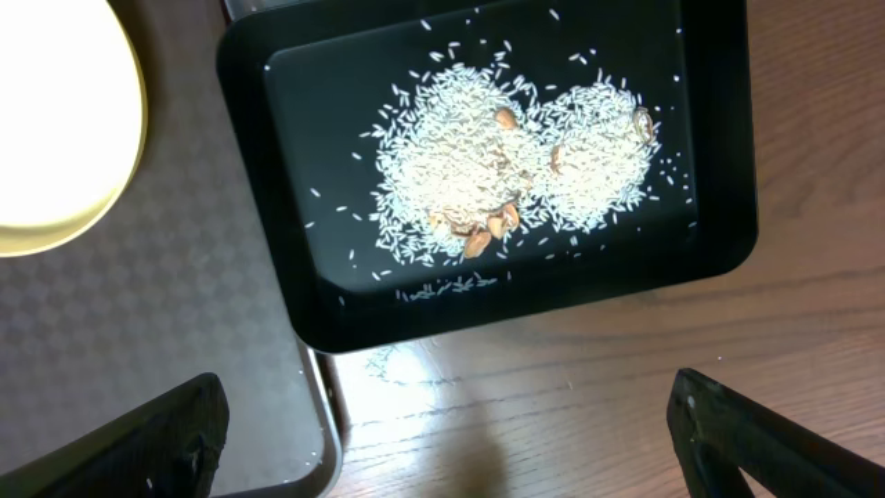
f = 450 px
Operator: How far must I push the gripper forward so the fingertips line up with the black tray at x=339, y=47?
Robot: Roughly 21.4 cm.
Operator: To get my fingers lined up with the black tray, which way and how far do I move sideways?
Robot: Left 5.9 cm.
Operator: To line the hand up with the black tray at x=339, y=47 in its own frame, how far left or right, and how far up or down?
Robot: Left 5.9 cm, up 6.8 cm.
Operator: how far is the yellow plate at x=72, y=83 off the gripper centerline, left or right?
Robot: Left 21.4 cm.
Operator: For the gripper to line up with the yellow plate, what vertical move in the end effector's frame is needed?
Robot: Up 5.0 cm.
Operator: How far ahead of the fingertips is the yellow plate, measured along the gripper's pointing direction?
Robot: Roughly 20.1 cm.
